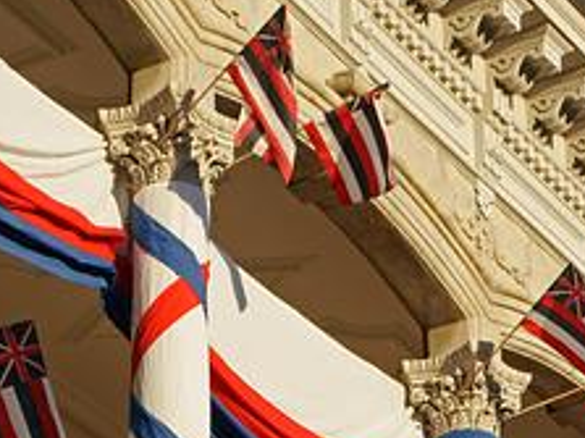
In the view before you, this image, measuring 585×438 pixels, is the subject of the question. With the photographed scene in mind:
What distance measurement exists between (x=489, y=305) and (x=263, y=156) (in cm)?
250

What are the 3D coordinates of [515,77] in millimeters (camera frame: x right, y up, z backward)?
(1781, 1134, -26325)

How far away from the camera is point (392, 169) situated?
79.6ft

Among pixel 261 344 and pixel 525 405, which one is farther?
pixel 525 405

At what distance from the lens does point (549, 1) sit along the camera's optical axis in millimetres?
26101

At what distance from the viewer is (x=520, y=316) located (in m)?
25.5

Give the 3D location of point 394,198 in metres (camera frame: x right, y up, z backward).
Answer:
(0.76, 0.16, -24.54)

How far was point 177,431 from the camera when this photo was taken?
20.7 metres

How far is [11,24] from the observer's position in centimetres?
2447

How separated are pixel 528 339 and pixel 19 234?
6.31 meters

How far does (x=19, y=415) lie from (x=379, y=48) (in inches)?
282

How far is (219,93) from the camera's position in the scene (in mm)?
22398

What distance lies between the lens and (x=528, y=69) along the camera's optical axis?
26.4 m

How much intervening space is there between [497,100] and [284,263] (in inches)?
89.8

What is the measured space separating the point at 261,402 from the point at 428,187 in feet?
10.9

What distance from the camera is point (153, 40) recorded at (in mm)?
22304

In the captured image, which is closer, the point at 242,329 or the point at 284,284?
the point at 242,329

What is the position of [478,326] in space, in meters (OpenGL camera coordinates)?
(1.41, -0.82, -24.98)

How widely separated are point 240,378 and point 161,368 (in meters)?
1.30

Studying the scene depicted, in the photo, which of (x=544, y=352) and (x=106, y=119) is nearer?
(x=106, y=119)

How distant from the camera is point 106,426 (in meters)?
29.5
